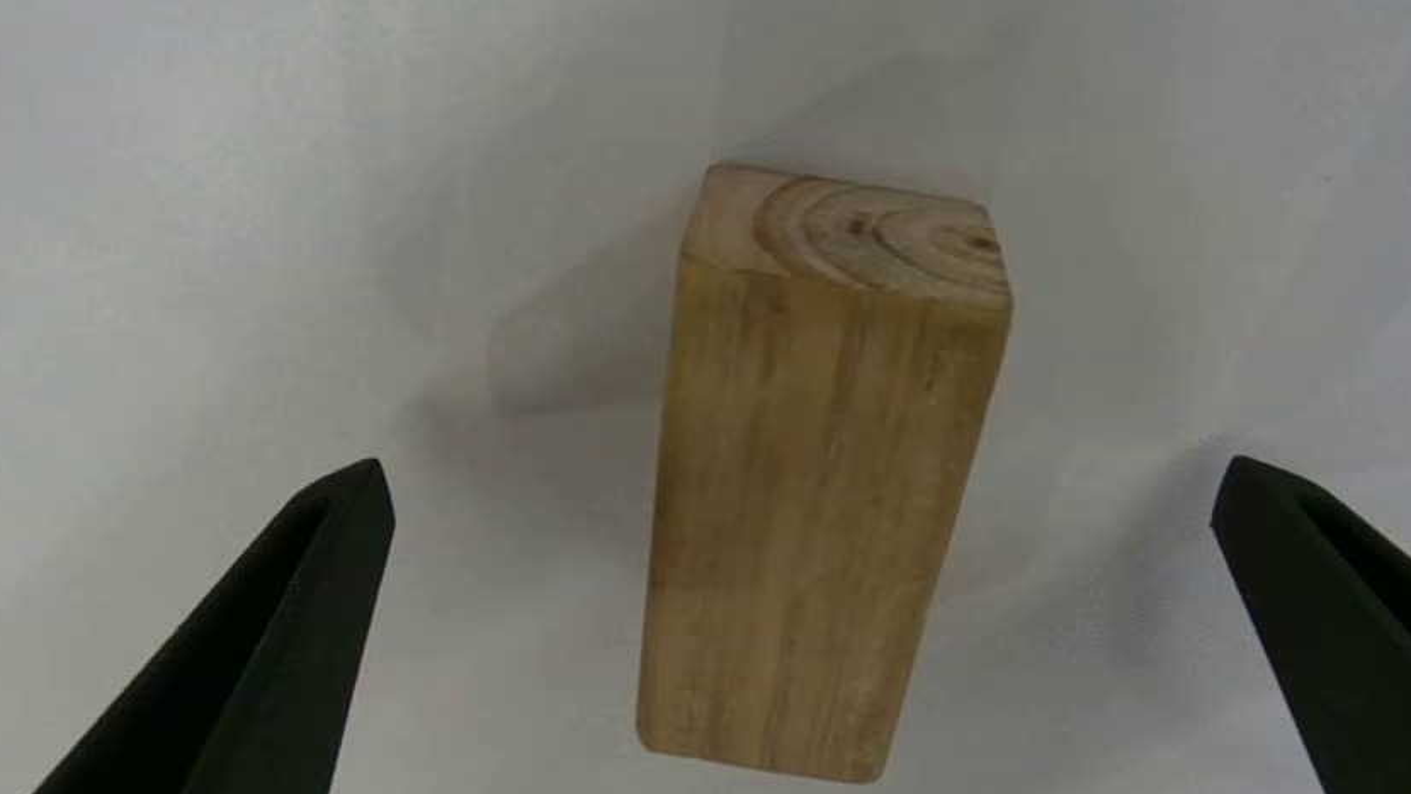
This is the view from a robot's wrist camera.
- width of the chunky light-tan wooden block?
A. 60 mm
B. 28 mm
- B.
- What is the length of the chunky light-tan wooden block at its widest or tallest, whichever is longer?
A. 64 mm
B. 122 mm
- A.
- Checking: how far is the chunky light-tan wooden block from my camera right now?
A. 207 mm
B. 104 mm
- B.
